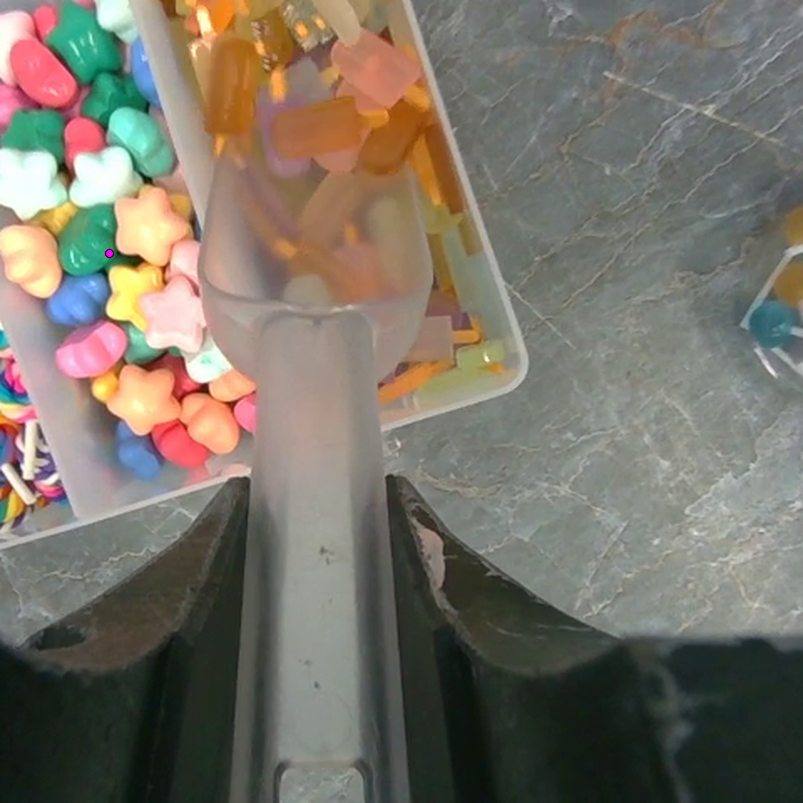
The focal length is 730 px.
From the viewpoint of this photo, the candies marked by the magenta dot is 23 cm away.
